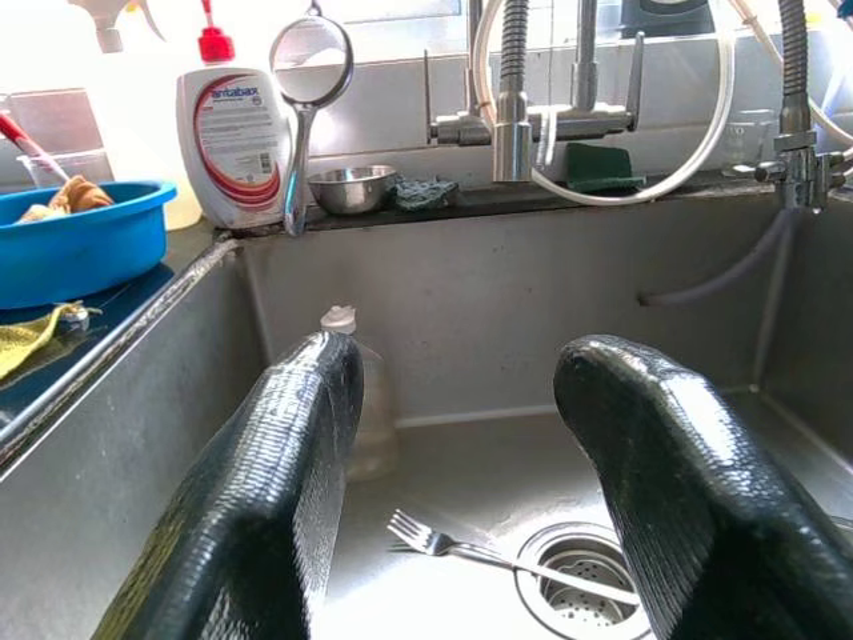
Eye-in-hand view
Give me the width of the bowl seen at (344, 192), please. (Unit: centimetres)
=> 7.1 cm
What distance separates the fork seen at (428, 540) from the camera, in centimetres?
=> 44.3 cm
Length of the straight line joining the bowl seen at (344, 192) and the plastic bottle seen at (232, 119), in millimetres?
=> 109 mm
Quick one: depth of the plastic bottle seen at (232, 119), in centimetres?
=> 44.4 cm
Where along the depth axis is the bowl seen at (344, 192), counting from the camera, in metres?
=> 0.473 m
